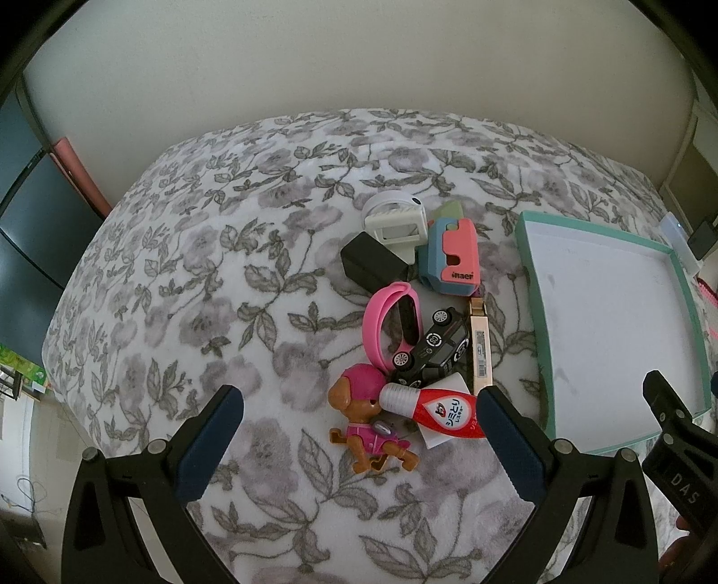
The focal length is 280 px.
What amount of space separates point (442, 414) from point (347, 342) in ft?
0.338

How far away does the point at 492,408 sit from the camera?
9.1 centimetres

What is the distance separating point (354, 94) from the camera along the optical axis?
0.426m

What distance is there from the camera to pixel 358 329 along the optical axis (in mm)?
230

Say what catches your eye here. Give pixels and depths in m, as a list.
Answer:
- red tube [442, 411]: 0.148 m
- dog toy [366, 420]: 0.175 m
- tan stick [480, 346]: 0.188 m
- coral-blue box [451, 258]: 0.204 m

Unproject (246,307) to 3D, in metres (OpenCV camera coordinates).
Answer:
(-0.109, -0.001, 0.255)

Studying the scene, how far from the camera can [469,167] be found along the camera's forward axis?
30.5 cm

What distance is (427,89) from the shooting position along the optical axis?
0.382m

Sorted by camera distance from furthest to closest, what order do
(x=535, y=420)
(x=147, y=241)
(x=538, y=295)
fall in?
1. (x=147, y=241)
2. (x=538, y=295)
3. (x=535, y=420)

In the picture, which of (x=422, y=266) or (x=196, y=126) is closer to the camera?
(x=422, y=266)

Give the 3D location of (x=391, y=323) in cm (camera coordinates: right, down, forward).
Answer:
(2.8, 1.2, 22.8)

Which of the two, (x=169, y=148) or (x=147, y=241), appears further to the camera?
(x=169, y=148)

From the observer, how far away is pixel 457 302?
22.7cm

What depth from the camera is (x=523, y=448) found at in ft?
0.218

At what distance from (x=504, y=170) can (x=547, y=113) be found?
0.258 m

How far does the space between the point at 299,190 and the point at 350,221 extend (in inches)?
3.61

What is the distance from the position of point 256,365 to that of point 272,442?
0.223 feet

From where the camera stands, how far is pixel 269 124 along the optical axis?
465mm
